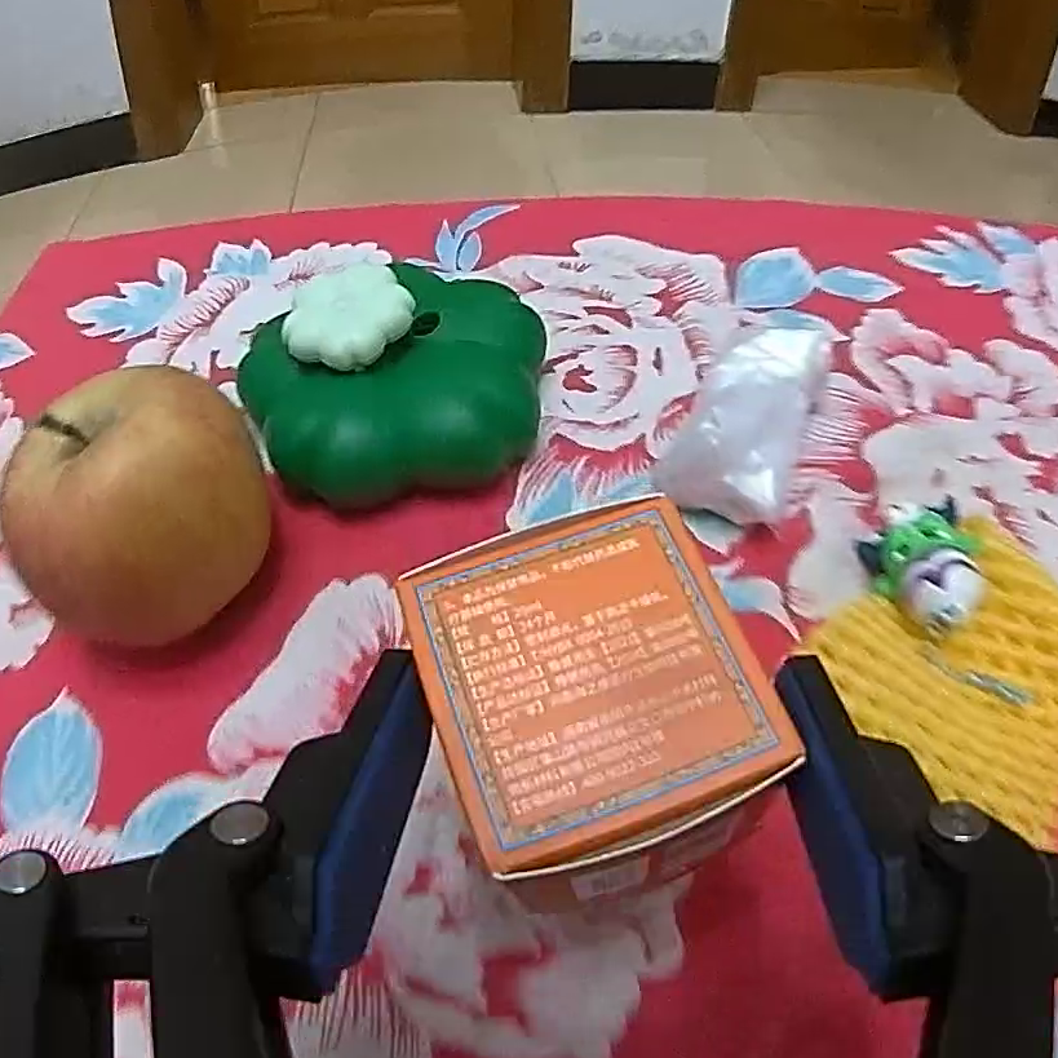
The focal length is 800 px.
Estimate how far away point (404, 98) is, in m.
1.693
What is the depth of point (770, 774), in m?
0.095
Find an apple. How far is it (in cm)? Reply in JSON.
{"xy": [136, 517], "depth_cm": 14.7}
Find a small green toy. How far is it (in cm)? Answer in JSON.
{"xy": [443, 412], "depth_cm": 21.4}
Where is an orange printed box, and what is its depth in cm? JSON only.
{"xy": [609, 721], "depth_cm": 9.9}
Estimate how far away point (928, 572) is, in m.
0.182
